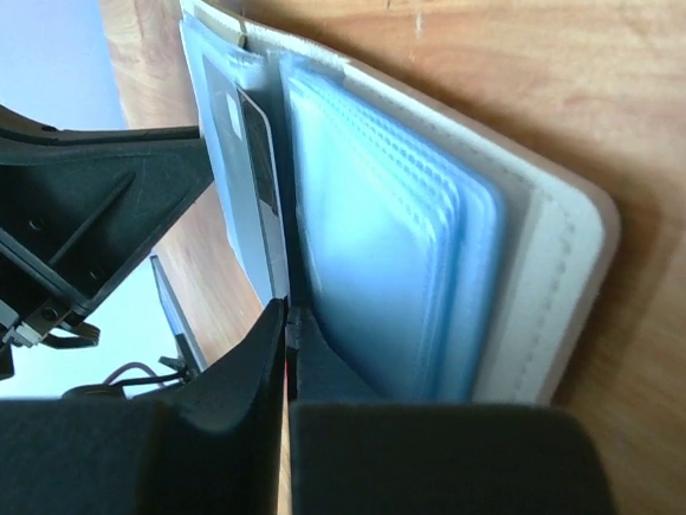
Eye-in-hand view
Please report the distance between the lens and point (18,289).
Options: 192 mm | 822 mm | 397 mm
192 mm
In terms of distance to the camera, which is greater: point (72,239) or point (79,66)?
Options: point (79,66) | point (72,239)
point (79,66)
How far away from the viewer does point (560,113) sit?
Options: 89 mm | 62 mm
62 mm
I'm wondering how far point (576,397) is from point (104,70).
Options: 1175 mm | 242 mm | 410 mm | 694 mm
694 mm
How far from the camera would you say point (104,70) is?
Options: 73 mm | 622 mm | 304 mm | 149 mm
622 mm
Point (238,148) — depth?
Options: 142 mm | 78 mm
142 mm
